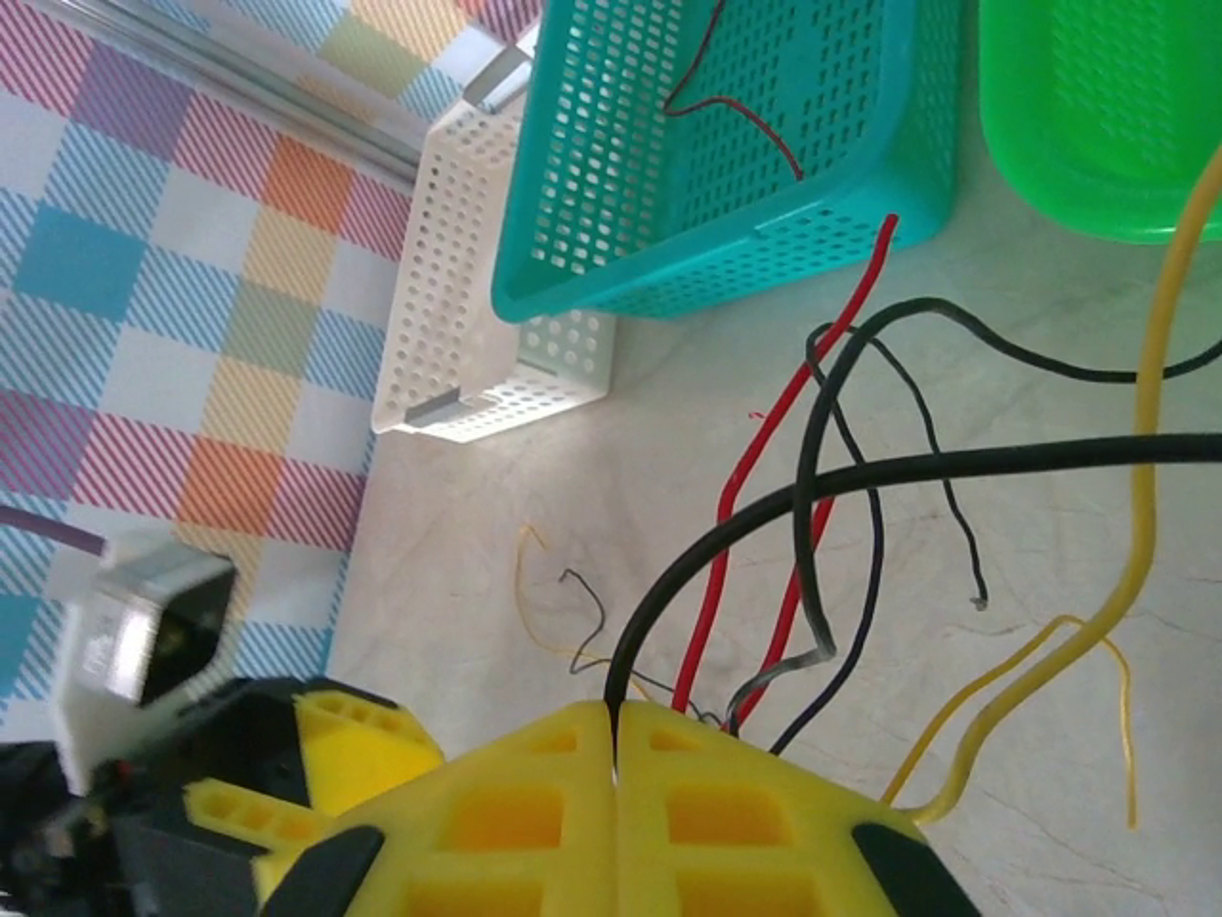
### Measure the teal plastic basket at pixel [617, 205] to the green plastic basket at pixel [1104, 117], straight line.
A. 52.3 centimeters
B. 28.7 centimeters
B.

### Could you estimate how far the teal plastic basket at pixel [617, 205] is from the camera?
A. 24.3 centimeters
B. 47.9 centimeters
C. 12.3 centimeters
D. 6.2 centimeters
B.

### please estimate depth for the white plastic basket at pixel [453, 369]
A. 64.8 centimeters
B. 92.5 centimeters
A.

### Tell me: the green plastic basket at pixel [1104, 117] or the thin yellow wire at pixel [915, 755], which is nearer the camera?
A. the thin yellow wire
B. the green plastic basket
B.

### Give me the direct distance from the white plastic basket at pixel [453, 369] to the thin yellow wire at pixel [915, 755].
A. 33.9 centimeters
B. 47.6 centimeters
B.

